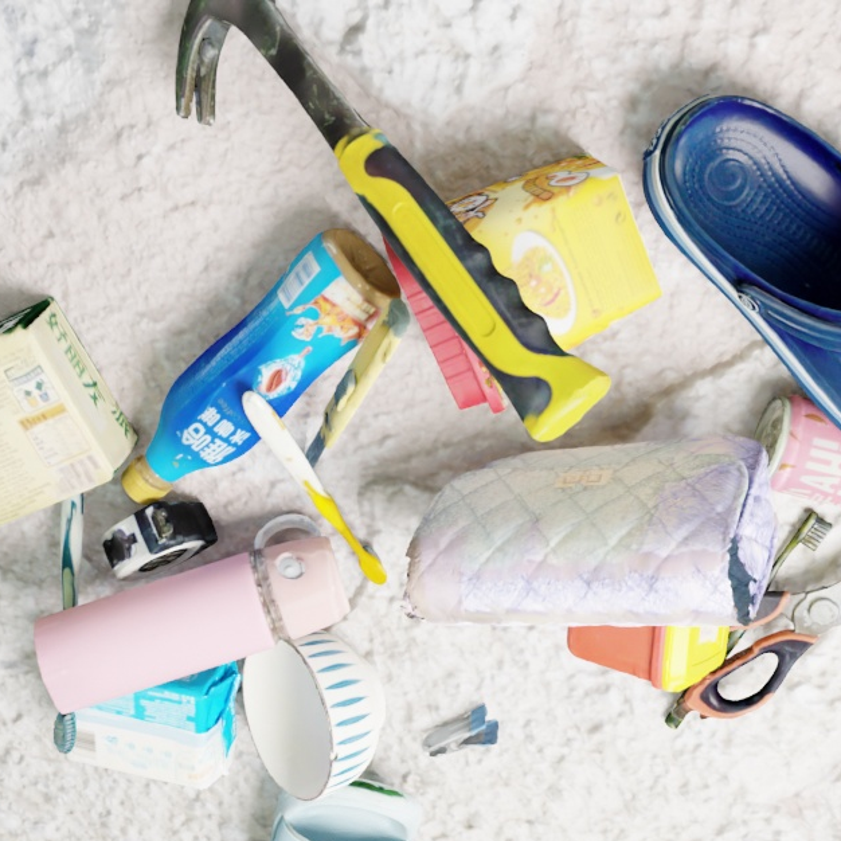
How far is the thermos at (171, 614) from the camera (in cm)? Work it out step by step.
Opposite edges: (39, 670), (340, 574)
True span across the view ~ 20.6 cm
Span in the image = sqrt((340 - 39)**2 + (670 - 574)**2) = 316 px
Focal length ~ 1230 px
Distance = focal length * true span / span in the image = 1230 * 20.6 / 316 = 80.2 cm
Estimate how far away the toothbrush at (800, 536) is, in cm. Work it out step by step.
Opposite edges: (823, 517), (665, 723)
True span across the view ~ 17.0 cm
Span in the image = sqrt((823 - 665)**2 + (723 - 517)**2) = 260 px
Distance = focal length * true span / span in the image = 1230 * 17.0 / 260 = 80.4 cm
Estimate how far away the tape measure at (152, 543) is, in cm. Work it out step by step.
Opposite edges: (104, 554), (210, 515)
True span across the view ~ 7.4 cm
Span in the image = sqrt((210 - 104)**2 + (554 - 515)**2) = 113 px
Distance = focal length * true span / span in the image = 1230 * 7.4 / 113 = 80.5 cm
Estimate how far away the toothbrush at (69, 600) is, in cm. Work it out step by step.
Opposite edges: (72, 497), (64, 753)
True span across the view ~ 17.4 cm
Span in the image = sqrt((72 - 64)**2 + (753 - 497)**2) = 256 px
Distance = focal length * true span / span in the image = 1230 * 17.4 / 256 = 83.6 cm
